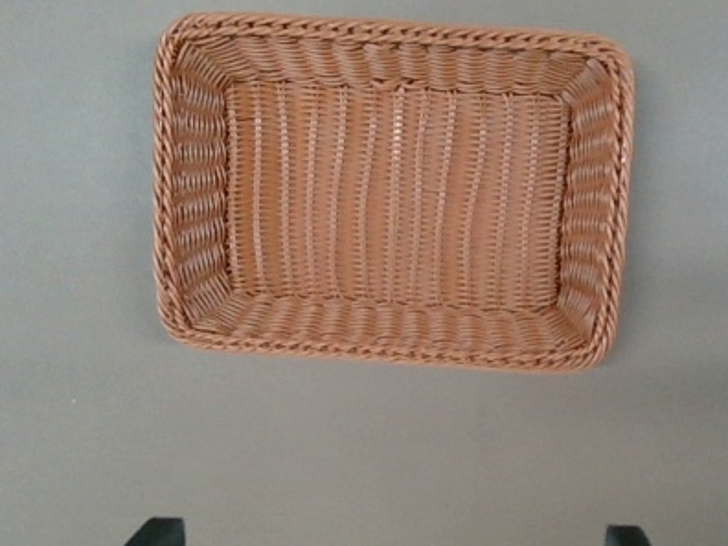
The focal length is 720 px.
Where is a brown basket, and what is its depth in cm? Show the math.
Location: (381, 190)
Endpoints: (157, 177), (625, 205)
Span in pixels = sqrt((625 - 157)^2 + (205 - 177)^2) = 469 px
Physical span: about 34.3 cm
Distance = focal length * physical span / span in pixels = 720 * 34.3 / 469 = 52.7 cm
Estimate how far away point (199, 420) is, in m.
0.611
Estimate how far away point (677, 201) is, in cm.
57.9
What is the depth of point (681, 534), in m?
0.619
